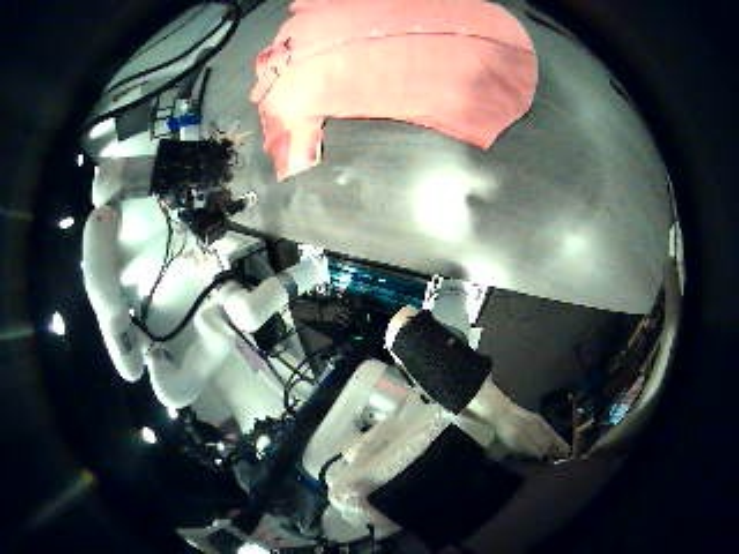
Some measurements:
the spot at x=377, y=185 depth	11.3 in
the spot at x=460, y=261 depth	10.7 in
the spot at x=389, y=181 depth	10.7 in
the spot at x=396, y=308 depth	20.5 in
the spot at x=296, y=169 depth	13.6 in
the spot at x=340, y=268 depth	22.3 in
